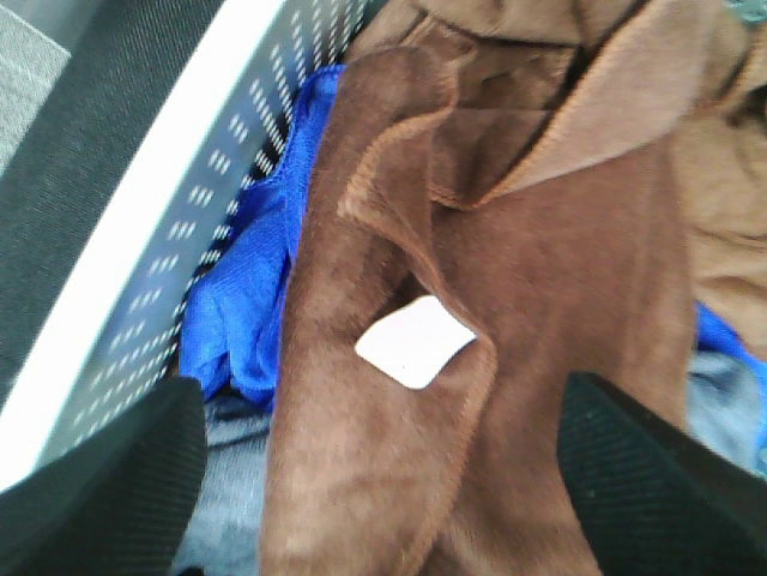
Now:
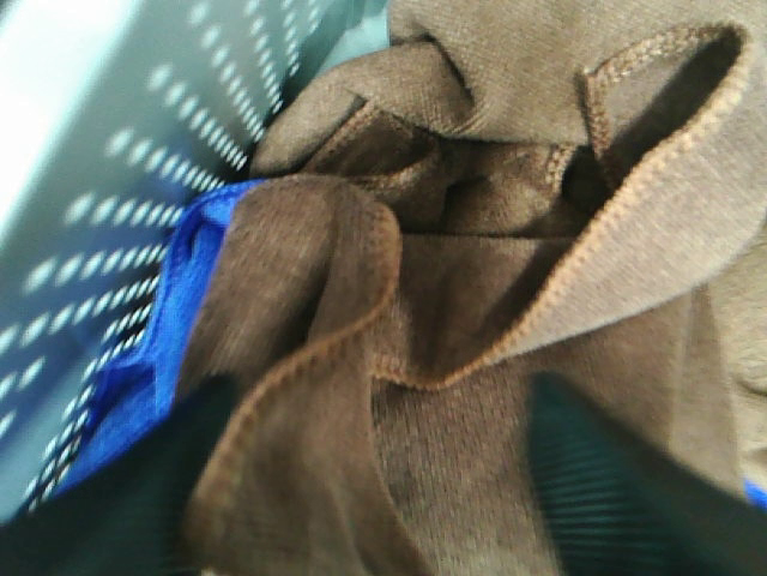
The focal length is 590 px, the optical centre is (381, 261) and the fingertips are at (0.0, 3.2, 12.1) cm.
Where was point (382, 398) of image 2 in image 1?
[436, 215]
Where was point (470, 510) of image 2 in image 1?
[495, 285]
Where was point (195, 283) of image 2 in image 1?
[316, 124]
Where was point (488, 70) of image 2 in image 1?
out of view
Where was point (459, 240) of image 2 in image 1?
[491, 111]
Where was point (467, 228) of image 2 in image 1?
[497, 106]
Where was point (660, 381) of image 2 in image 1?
[633, 211]
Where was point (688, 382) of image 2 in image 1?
[655, 220]
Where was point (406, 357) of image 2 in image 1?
[453, 188]
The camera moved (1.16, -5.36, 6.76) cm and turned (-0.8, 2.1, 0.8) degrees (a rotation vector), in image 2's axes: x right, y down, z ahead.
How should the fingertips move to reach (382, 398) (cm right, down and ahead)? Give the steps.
In image 1: (436, 215)
Lens distortion: small
Without the rotation = (436, 215) rotated by (0.8, -2.1, -0.8) degrees = (414, 206)
Disparity in y = 206 - 398 = -192 px
Pixels from centre = 206 - 261 = -55 px
Depth = (focal length × move down - pixels from centre × move ahead) / disparity = (590 × (-5.36) - (-55) × 6.76) / (-192) = (-3162.4 - (-371.8)) / (-192) = -2790.6 / (-192) = 14.5 cm
Right of the camera = (x - centre x) × depth / focal length = (382 - 381) × 14.5 / 590 = 0.0 cm
Down from the camera = (y - centre y) × depth / focal length = (398 - 261) × 14.5 / 590 = 3.4 cm
From the fingertips = (right, down, depth) - fingertips = (0.0, 3.4, 14.5) - (0.0, 3.2, 12.1) = (0.0, 0.2, 2.4) cm
Between the fingers? no
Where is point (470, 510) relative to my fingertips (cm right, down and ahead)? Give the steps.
In image 1: (495, 285)
Lens distortion: small
Without the rotation = (495, 285) rotated by (0.8, -2.1, -0.8) degrees = (473, 275)
Disparity in y = 275 - 510 = -235 px
Pixels from centre = 275 - 261 = 14 px
Depth = (focal length × move down - pixels from centre × move ahead) / disparity = (590 × (-5.36) - 14 × 6.76) / (-235) = (-3162.4 - 94.64) / (-235) = -3257.04 / (-235) = 13.9 cm
Right of the camera = (x - centre x) × depth / focal length = (470 - 381) × 13.9 / 590 = 2.1 cm
Down from the camera = (y - centre y) × depth / focal length = (510 - 261) × 13.9 / 590 = 5.9 cm
From the fingertips = (right, down, depth) - fingertips = (2.1, 5.9, 13.9) - (0.0, 3.2, 12.1) = (2.1, 2.7, 1.8) cm
Between the fingers? no
